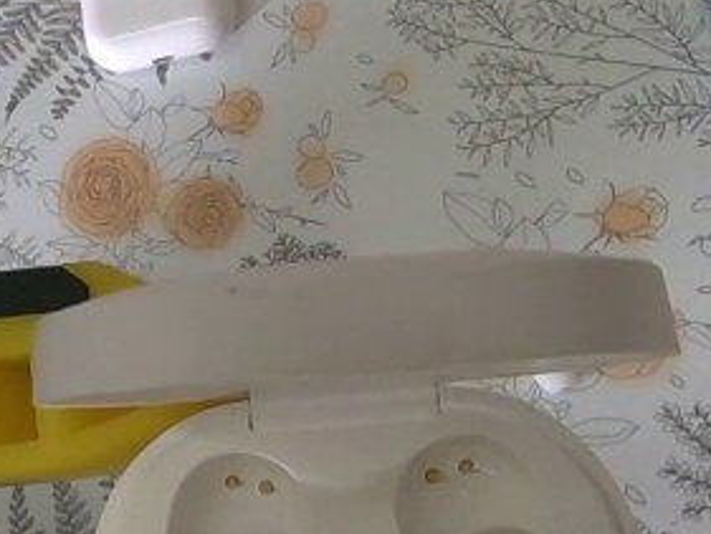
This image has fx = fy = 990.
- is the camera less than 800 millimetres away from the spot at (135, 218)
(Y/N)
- Y
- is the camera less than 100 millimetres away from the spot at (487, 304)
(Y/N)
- Y
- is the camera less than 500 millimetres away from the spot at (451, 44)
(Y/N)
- Y
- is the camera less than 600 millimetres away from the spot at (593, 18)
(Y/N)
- Y
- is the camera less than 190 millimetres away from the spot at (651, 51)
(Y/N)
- N
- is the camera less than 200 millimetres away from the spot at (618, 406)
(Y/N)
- N
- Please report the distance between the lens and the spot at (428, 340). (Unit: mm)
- roughly 77 millimetres
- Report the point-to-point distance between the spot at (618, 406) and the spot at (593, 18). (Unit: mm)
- roughly 130 millimetres
